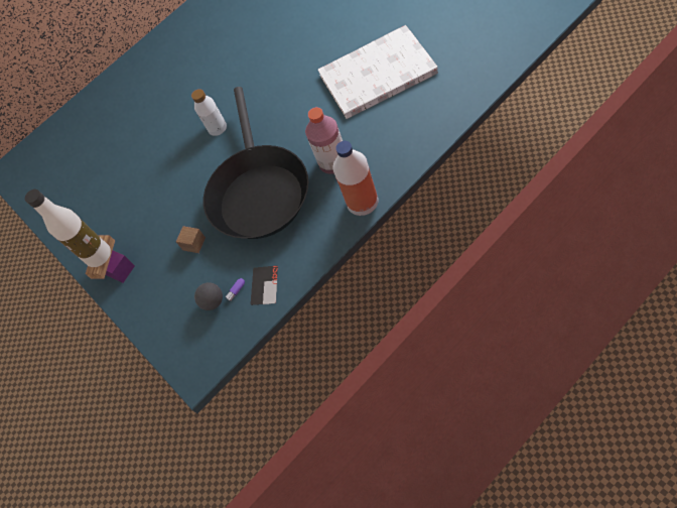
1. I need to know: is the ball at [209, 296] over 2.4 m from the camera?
Nope
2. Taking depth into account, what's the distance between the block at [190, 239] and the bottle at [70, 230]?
0.25 m
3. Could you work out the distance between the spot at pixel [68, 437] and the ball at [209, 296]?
1.37 m
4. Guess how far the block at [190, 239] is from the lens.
1.42 m
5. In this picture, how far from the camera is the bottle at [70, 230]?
1.29 m
